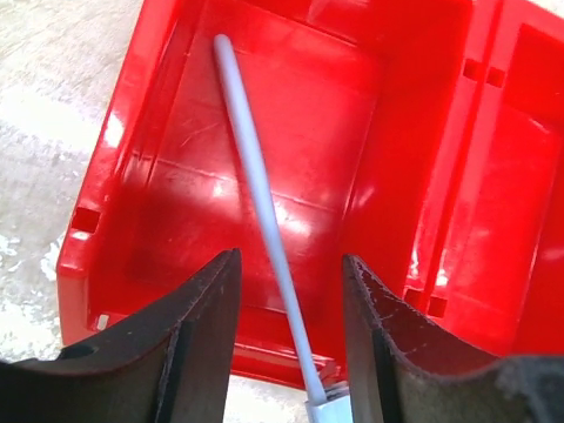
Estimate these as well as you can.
Taking 11 cm as the threshold, is point <503, 243> beyond it from the camera?
[A] Yes
[B] No
A
From the camera, how far is the red bin seen at <424, 58>?
[A] 18.8 cm
[B] 87.1 cm
[C] 8.7 cm
[D] 40.4 cm
A
Estimate the camera's range to point <135, 219>.
[A] 9.8 cm
[B] 21.0 cm
[C] 4.6 cm
B
Estimate depth: point <451, 234>.
[A] 10.0 cm
[B] 16.1 cm
[C] 25.9 cm
[D] 41.6 cm
B
Where along the depth axis is the toothbrush seen at <249, 159>, counting from the camera?
[A] 19.9 cm
[B] 12.8 cm
A
How much distance separates the camera from point <328, 109>?
[A] 12.7 cm
[B] 41.3 cm
[C] 22.9 cm
C
Can you tell me whether point <19, 241> or point <499, 288> is closer to the camera?
[A] point <19, 241>
[B] point <499, 288>
A
